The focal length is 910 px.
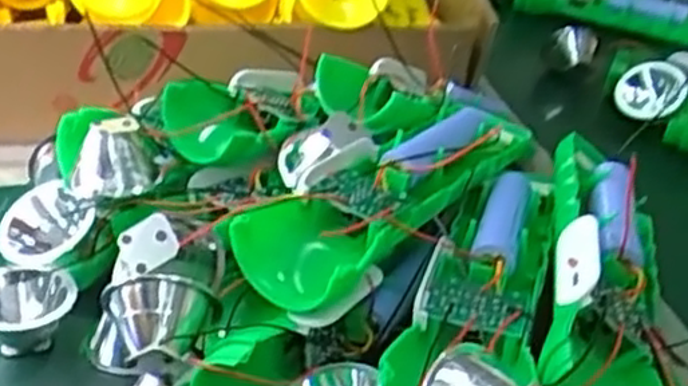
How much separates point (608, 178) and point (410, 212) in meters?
0.091

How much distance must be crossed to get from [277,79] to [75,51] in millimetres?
116

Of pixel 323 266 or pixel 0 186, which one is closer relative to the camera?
pixel 323 266

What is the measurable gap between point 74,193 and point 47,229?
22 millimetres

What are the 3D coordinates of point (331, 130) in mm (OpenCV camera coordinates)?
(-5, -27, 391)

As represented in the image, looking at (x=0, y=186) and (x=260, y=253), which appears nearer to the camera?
(x=260, y=253)

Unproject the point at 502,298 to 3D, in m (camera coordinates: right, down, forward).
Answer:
(0.058, 0.038, 0.333)

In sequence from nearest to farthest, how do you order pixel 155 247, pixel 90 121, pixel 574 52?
pixel 155 247
pixel 90 121
pixel 574 52

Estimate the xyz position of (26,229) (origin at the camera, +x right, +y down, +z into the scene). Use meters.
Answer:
(-0.136, 0.016, 0.390)

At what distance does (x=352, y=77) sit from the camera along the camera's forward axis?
43.9cm

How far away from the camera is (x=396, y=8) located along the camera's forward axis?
556mm

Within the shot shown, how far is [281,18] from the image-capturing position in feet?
1.667

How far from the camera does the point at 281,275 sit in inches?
13.20

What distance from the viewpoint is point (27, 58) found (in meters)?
0.486

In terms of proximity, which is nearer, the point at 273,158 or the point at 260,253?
the point at 260,253

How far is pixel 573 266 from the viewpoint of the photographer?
1.077 ft

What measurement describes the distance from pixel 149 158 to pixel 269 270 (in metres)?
0.102

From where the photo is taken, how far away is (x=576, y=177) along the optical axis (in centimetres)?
38.4

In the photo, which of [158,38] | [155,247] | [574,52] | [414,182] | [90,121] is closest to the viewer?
[155,247]

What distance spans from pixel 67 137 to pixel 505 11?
1.601ft

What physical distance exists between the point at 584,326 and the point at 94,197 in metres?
0.206

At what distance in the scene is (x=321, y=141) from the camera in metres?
0.394

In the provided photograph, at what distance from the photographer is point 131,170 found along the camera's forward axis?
1.275 ft
